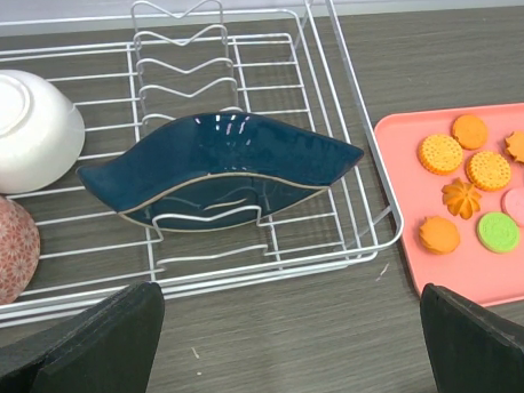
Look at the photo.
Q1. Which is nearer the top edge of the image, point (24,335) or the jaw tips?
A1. The jaw tips

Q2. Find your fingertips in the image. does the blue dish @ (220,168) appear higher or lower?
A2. Higher

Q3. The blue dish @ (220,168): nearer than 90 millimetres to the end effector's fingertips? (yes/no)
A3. No

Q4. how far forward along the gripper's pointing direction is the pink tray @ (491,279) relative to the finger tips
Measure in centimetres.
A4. 16.8 centimetres

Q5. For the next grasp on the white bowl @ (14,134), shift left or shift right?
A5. Left

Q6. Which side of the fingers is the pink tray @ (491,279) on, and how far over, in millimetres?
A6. Right 192 millimetres

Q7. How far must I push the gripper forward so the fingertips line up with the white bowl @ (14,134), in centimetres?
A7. 21.1 centimetres

